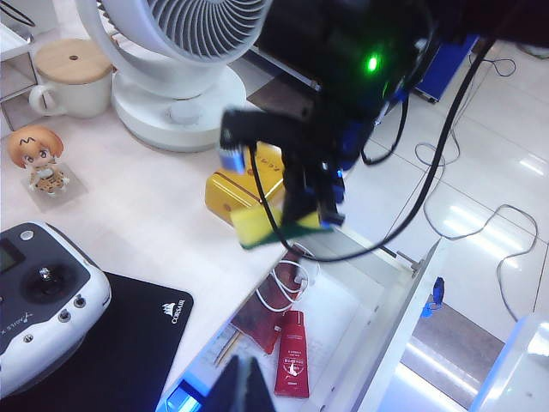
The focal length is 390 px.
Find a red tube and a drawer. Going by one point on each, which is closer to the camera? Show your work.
Red tube: at (293, 365), depth ≈ 59.2 cm
Drawer: at (390, 336), depth ≈ 53.8 cm
Depths: 53.8 < 59.2
Answer: drawer
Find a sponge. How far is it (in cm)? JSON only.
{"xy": [267, 225], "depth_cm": 39.5}
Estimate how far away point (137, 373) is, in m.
0.407
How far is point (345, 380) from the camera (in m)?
0.592
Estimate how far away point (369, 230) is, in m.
1.621
